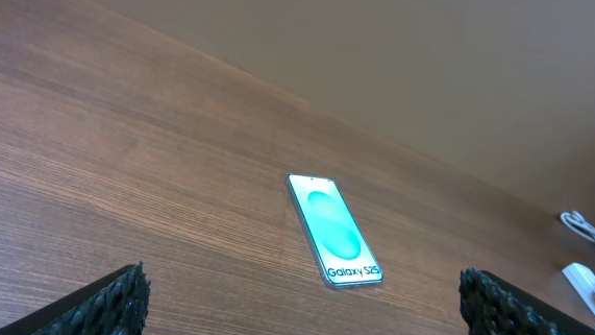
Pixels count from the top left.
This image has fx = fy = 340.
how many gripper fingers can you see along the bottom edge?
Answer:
there are two gripper fingers.
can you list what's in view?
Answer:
there's a galaxy s25 phone or its box on a brown wooden surface, a white cord and part of a white object at the right edge, a plain wall behind, and two black gripper fingers.
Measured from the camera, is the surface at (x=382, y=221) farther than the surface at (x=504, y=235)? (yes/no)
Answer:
no
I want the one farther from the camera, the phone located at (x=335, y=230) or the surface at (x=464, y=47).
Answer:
surface at (x=464, y=47)
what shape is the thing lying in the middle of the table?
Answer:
a rounded rectangle
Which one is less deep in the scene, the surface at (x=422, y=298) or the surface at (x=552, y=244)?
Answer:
surface at (x=422, y=298)
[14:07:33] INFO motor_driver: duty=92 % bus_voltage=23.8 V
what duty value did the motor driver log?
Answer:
the motor driver logged a duty of 92 %.
